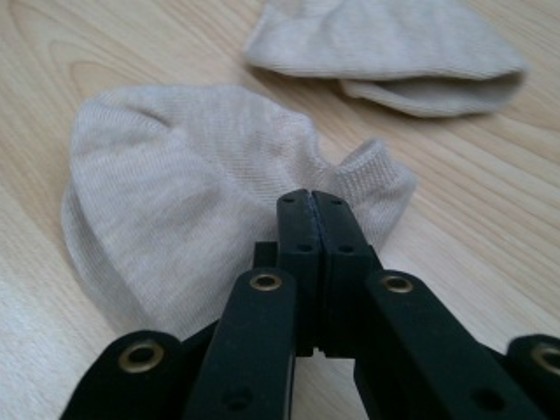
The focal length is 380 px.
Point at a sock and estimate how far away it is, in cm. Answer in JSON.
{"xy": [415, 56], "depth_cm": 12.9}
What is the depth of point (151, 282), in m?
0.084
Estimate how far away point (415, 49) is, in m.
0.131
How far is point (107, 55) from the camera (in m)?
0.148
